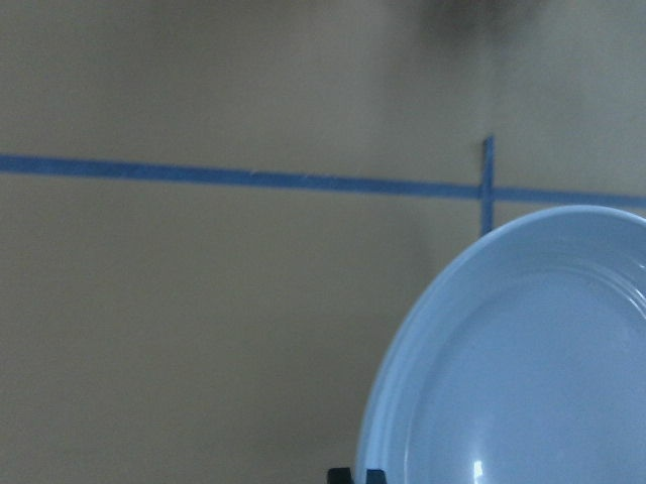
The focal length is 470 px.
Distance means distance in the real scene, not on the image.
How long would a straight line from the point at (85, 465) to the point at (331, 43) be? Answer in a sentence.
Answer: They're about 31.9 centimeters apart.
Guess how far the point at (383, 263) is from the lens. Tell me briefly.
Answer: Estimated at 33.7 centimeters.
Camera-to-point at (565, 282) range? Answer in a sentence.
Answer: The depth is 20.8 centimeters.
In the actual world, the point at (74, 285) is how far from the point at (565, 282)? Tell me briefly.
Answer: approx 26.8 centimeters
From where this photo was taken, how far away is the point at (14, 109)? Answer in a sentence.
Answer: It's 28.1 centimeters away.
Could you check which is nearer to the camera, the point at (85, 465) or the point at (331, 43)? Answer in a sentence.
Answer: The point at (85, 465) is nearer the lens.
depth from camera for the point at (74, 285)
Answer in a sentence.
Answer: I'd say 28.2 centimeters.
